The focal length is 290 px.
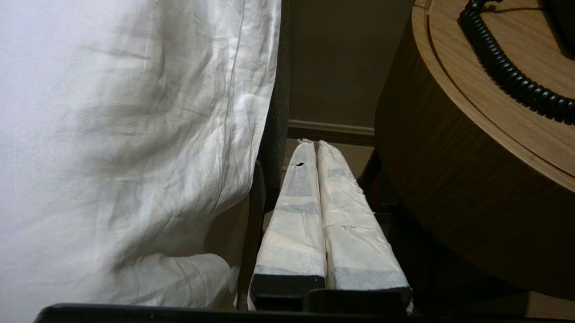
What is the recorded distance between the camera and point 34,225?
0.440ft

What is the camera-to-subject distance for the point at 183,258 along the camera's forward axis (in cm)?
21.1

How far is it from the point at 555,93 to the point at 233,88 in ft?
0.846

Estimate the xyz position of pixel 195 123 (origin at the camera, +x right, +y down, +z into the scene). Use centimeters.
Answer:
(-7.2, -3.1, 21.5)

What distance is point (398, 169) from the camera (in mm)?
344

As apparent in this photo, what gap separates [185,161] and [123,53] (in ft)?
0.249

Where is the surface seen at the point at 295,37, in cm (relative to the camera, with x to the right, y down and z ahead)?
(0.7, -28.2, 63.6)

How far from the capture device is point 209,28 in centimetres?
24.0

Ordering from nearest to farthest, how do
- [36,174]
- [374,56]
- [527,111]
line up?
[36,174] < [527,111] < [374,56]

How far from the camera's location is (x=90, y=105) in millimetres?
152

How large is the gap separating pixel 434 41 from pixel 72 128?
0.302 meters

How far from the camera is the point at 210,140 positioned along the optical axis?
0.224m

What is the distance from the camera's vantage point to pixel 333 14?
1.910 ft

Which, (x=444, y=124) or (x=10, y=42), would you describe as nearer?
(x=10, y=42)

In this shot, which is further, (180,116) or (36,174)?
(180,116)

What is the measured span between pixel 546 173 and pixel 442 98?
90mm

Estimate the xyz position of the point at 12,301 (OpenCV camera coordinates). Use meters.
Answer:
(-0.133, 0.065, 0.136)

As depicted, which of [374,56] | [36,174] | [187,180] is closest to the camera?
[36,174]

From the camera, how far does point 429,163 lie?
0.289 metres

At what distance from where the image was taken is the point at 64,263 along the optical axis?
0.448ft

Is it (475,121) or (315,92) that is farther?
(315,92)

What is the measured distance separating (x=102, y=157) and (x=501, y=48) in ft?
1.113

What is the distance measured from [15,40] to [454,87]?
298 mm
